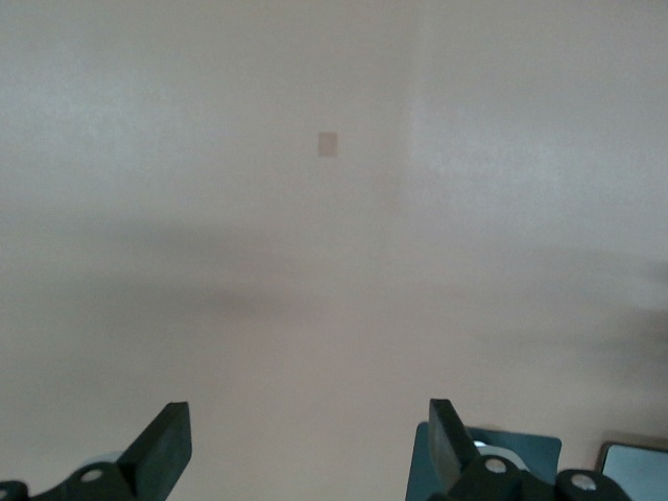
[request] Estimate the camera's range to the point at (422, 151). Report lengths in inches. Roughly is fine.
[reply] 20 in
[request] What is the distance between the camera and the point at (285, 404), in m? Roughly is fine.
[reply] 0.56 m
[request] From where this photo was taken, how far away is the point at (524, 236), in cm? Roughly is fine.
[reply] 52 cm
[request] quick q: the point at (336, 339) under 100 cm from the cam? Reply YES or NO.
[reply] YES
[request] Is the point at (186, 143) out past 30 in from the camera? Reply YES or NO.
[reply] NO
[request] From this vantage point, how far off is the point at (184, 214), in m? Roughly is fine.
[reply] 0.52 m
